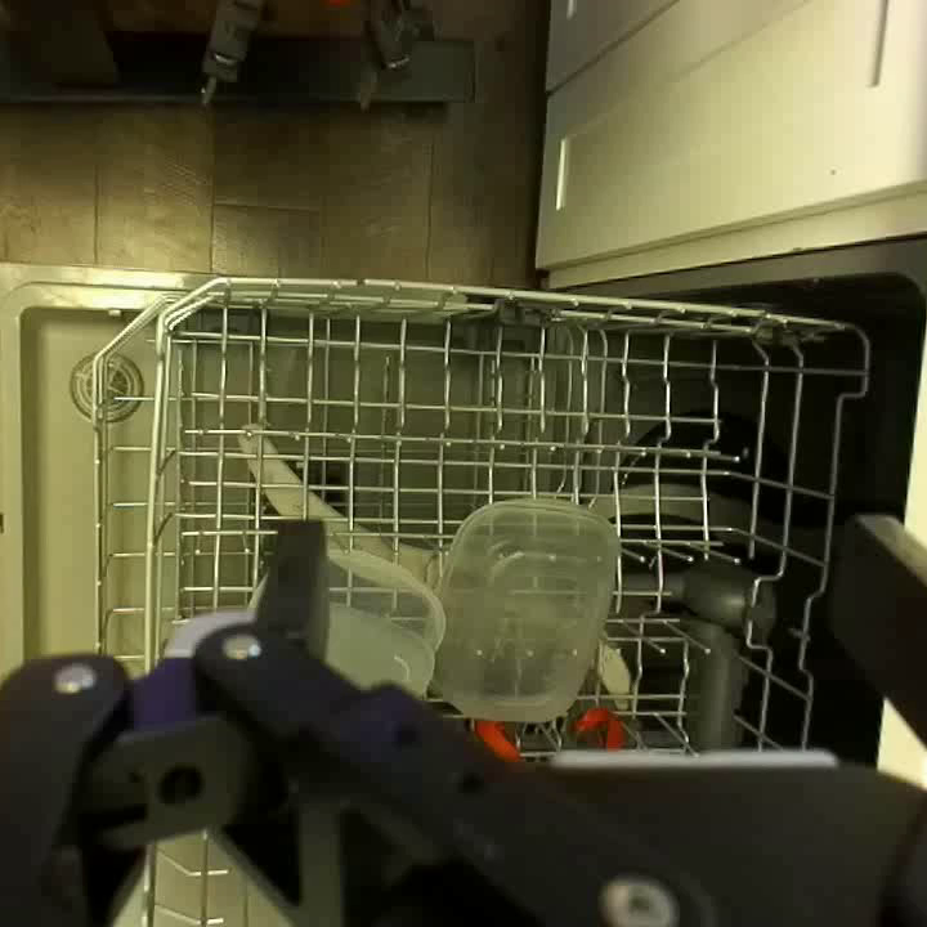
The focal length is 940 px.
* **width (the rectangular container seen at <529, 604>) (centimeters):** 14.1
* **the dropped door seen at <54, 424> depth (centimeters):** 111.5
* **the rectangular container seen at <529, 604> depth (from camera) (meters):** 0.761
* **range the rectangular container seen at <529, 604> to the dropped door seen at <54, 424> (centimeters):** 64.5
